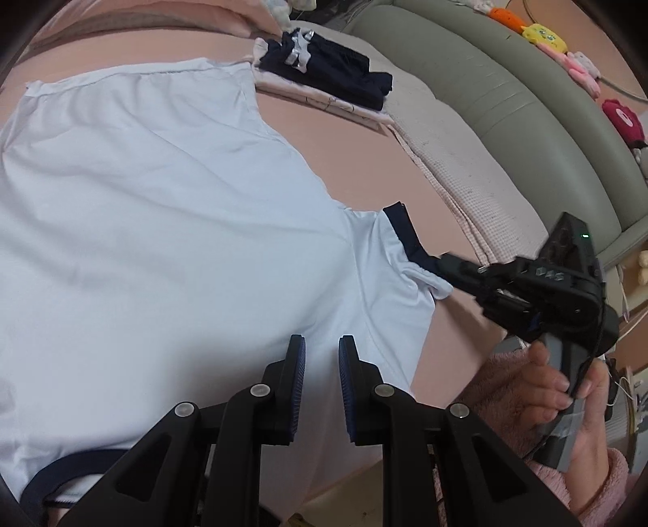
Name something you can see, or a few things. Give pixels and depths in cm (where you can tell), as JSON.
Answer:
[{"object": "cream waffle-weave blanket", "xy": [478, 178], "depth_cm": 37.3}, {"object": "fuzzy pink sleeve", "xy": [510, 381]}, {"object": "grey-green padded headboard", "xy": [506, 93]}]

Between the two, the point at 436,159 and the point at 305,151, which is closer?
the point at 305,151

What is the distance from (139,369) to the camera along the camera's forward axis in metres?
0.089

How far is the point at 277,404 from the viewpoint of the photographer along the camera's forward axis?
2.83 inches

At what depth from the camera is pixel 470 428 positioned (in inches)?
2.12

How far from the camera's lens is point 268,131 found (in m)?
0.205

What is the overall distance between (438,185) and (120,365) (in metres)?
0.439

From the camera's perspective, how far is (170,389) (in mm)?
92

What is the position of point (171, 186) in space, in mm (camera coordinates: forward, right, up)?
(140, -103, 60)

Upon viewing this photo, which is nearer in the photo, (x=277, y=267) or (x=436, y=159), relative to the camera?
(x=277, y=267)

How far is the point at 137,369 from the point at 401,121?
0.514 meters

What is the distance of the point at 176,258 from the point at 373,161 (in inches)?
10.63

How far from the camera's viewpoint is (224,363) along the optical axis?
10.8 centimetres

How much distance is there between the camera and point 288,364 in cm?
9.2

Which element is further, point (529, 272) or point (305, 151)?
point (305, 151)

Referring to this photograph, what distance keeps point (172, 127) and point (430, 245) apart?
29.5 centimetres

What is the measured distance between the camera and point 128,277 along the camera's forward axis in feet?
0.340

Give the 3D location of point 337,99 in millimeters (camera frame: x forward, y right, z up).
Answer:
(300, 22, 254)
